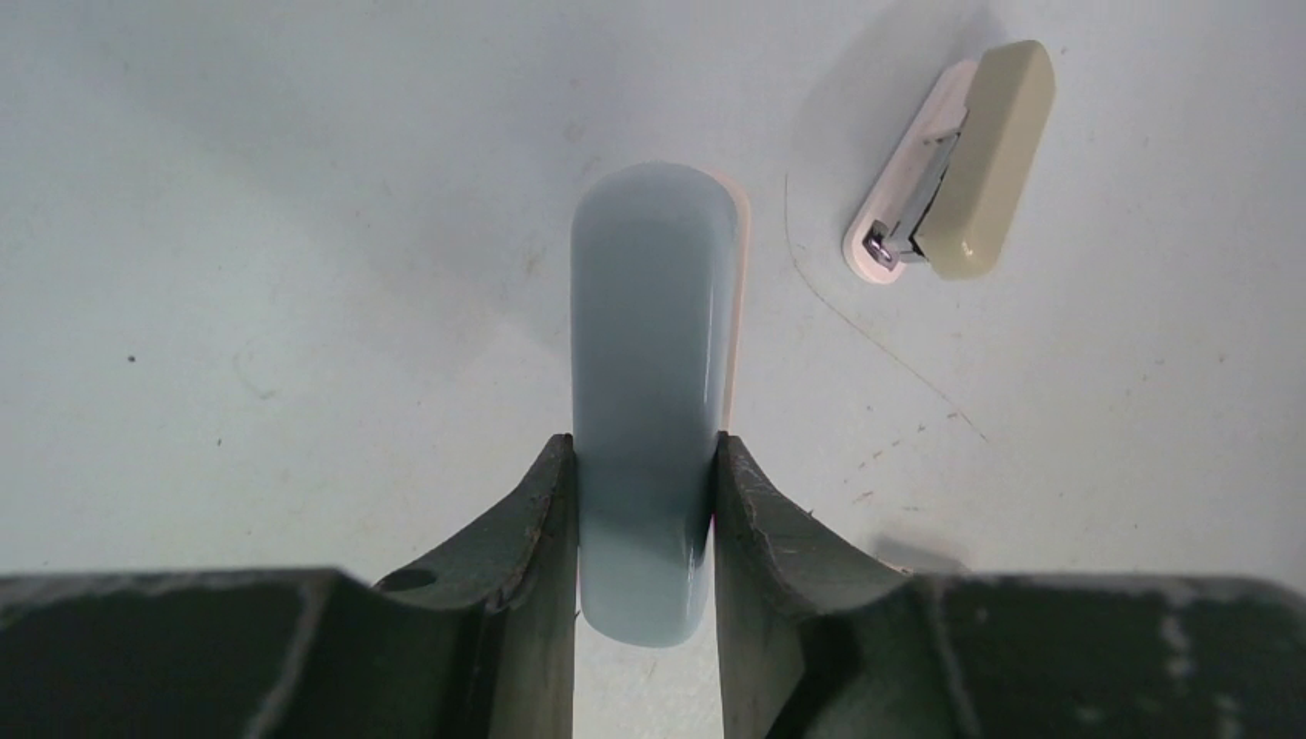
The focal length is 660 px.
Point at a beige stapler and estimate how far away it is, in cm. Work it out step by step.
Pixel: (937, 214)
Opposite edges: (912, 261), (1040, 45)
Size in pixels = sqrt((1040 - 912)^2 + (261 - 45)^2) = 251 px
Real size: about 9.4 cm
Distance from the camera = focal length * real size / size in pixels = 660 * 9.4 / 251 = 24.7 cm
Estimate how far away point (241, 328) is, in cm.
19.5
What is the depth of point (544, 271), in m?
0.228
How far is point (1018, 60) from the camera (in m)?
0.249
